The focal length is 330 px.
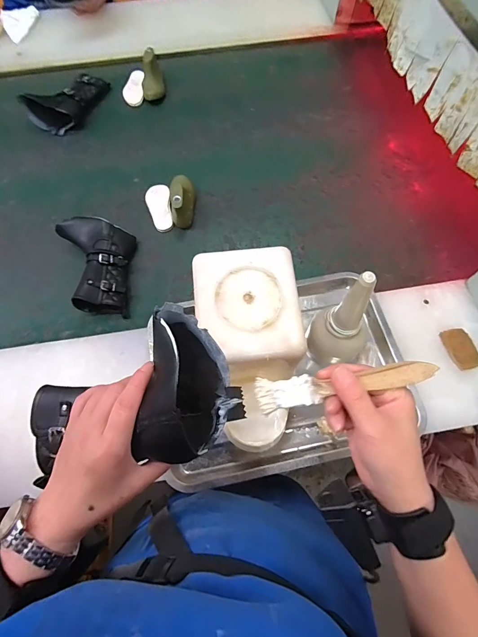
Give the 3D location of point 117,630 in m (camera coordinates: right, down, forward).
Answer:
(-0.063, 0.161, 0.172)

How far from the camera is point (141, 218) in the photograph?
2.454ft

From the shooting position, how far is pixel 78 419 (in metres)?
0.286

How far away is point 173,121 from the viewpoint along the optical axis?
0.856m

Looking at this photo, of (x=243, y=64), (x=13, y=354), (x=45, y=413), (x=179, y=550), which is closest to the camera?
(x=179, y=550)

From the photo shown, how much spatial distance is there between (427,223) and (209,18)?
30.93 inches

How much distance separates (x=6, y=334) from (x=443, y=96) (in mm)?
920

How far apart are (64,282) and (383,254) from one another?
652 millimetres

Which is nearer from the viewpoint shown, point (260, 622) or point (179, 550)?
point (260, 622)

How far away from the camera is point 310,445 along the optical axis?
1.626 feet

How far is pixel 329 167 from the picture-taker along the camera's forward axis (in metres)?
0.792

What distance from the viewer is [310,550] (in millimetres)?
346

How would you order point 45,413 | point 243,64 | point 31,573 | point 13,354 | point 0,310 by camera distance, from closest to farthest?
point 31,573 → point 45,413 → point 13,354 → point 0,310 → point 243,64

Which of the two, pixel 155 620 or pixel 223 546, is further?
pixel 223 546

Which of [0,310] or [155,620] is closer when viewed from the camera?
[155,620]

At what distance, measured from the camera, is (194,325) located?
327 mm

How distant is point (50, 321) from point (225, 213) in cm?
42.0

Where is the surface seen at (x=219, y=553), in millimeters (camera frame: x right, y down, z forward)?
(-17, 203, 288)

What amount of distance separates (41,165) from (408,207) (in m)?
0.871

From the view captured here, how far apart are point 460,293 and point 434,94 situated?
1.232ft

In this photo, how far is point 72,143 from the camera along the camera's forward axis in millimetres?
835

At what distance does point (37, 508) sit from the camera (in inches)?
10.33

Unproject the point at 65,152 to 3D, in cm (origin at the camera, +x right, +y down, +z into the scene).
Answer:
(-42.9, -40.9, 82.2)
